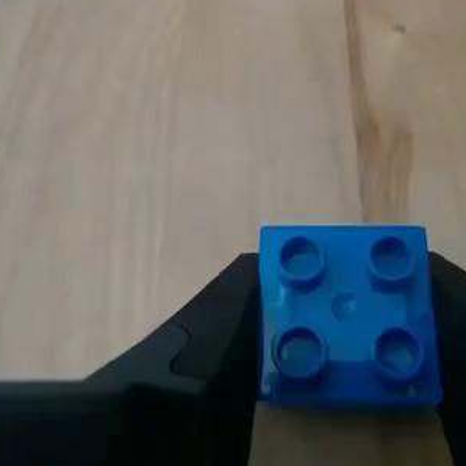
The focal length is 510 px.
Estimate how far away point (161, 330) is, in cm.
7.1
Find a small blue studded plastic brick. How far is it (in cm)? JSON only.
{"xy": [349, 347], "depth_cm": 8.7}
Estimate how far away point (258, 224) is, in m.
0.12
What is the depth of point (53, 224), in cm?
11.8
